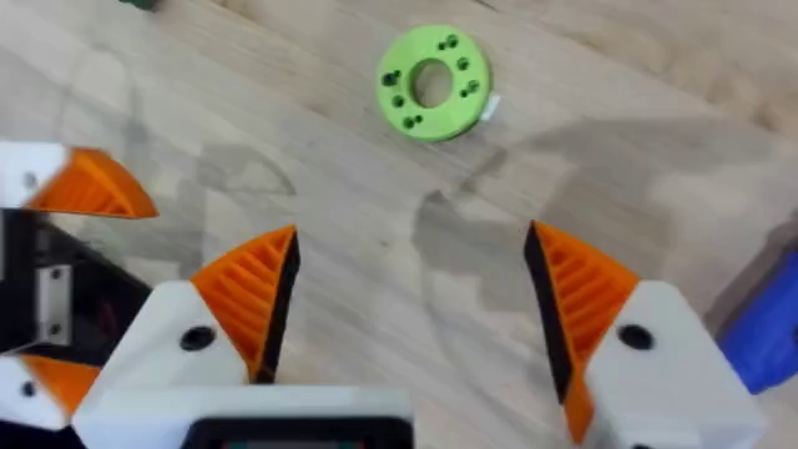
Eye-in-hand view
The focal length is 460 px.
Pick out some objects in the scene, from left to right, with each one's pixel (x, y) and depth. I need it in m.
green plastic ring: [397, 70], 0.363 m
blue plastic object: [761, 346], 0.305 m

